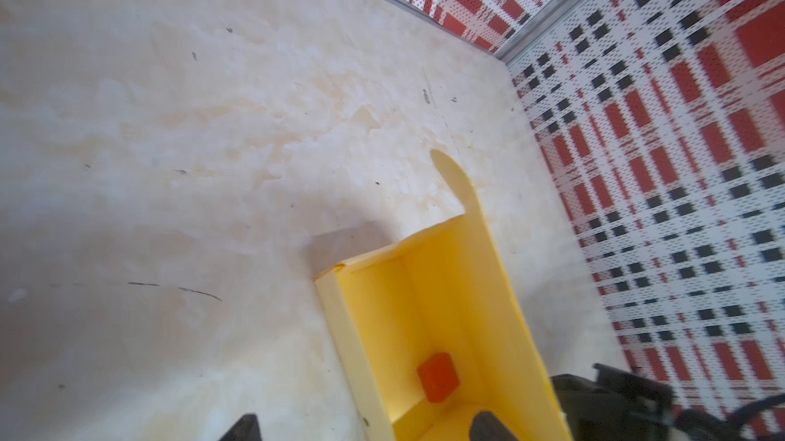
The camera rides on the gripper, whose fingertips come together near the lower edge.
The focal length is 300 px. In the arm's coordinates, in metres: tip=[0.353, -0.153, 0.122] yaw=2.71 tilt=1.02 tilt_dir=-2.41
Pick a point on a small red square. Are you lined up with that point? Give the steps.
Small red square: at (437, 376)
Going straight down, the gripper lands at: (259, 422)
Offset right in the picture ≈ 0.150 m
Offset up in the picture ≈ 0.031 m
Picture right, in the arm's axes = (cos(yaw), sin(yaw)) = (cos(2.71), sin(2.71)) = (-0.908, 0.418)
Picture up, in the arm's axes = (-sin(yaw), cos(yaw)) = (-0.418, -0.908)
Move = offset right · picture right + offset up · picture up = 0.150 · (-0.908, 0.418) + 0.031 · (-0.418, -0.908) = (-0.149, 0.035) m
New position = tip + move = (0.353, -0.153) + (-0.149, 0.035) = (0.204, -0.118) m
Distance to move = √((-0.149)² + 0.035²) = 0.153 m
Lined up (within 0.02 m)? 0.153 ≥ 0.02, so no
